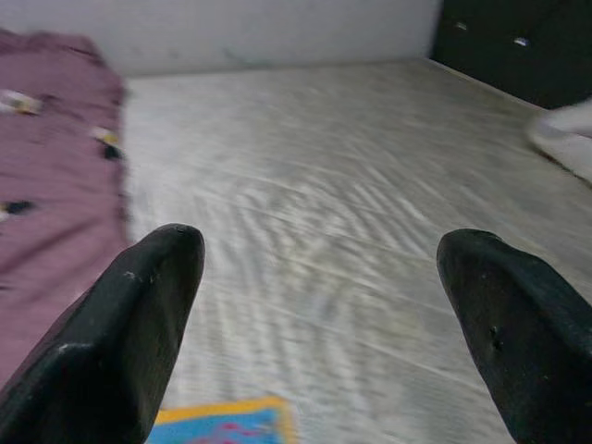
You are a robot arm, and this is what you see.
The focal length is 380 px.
The distance between the lens and the spot at (78, 91) is 37.9 in.
Of the spot at (154, 109) and the spot at (433, 403), the one sitting further away is the spot at (154, 109).
The photo places the spot at (106, 66) at a depth of 46.0 in.
The segment joining the spot at (281, 224) and the spot at (78, 91) has a length of 28.1 in.
Of the two, the spot at (506, 108) and the spot at (541, 252), the one nearest the camera is the spot at (541, 252).
The distance from the camera to the spot at (281, 224) is 25.4 in.
